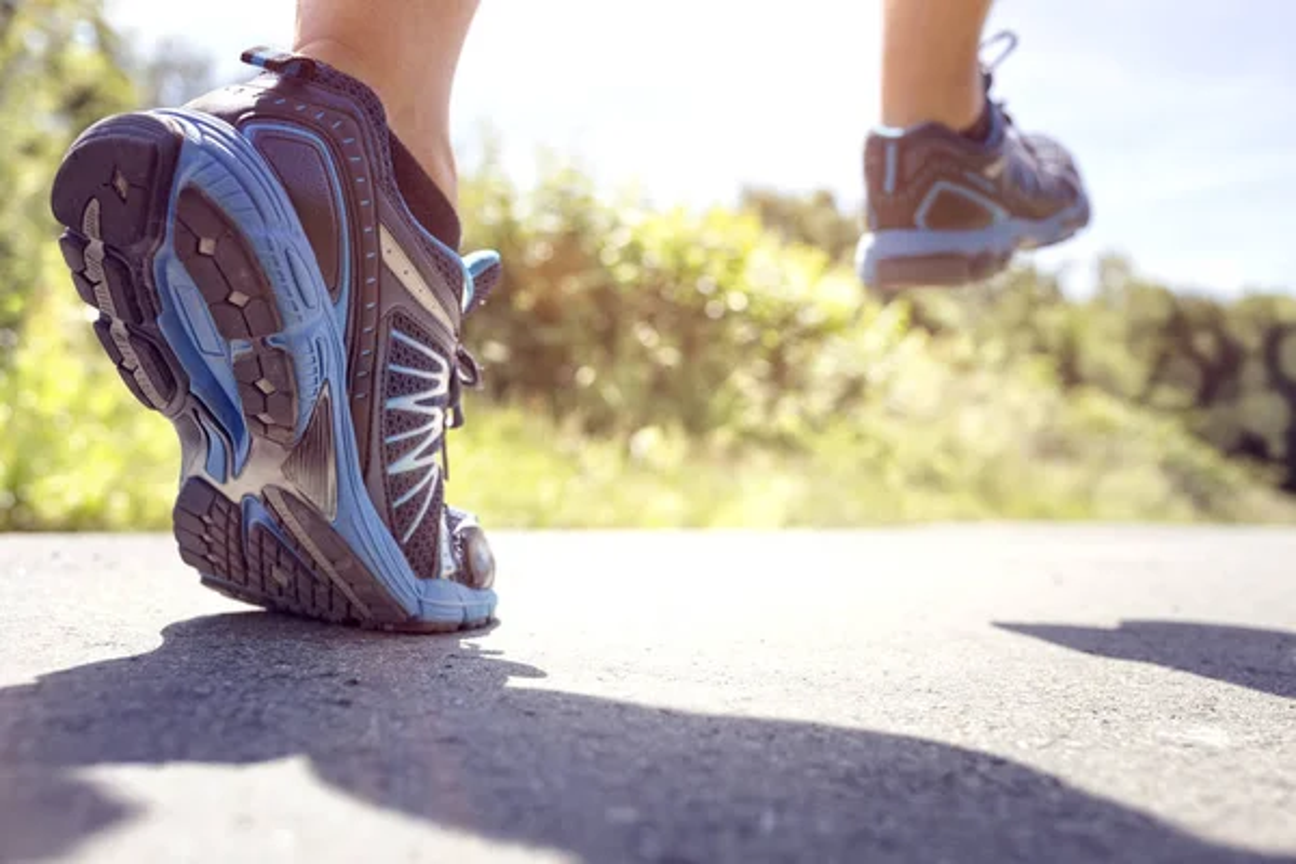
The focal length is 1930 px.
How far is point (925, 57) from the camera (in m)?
0.973
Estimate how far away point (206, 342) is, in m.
0.658
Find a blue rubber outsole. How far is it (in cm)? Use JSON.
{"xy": [238, 370], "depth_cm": 65.8}
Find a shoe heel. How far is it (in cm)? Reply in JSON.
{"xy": [122, 247], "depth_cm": 63.9}
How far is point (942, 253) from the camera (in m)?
0.997
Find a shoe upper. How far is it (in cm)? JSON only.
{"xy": [379, 288], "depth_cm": 69.5}
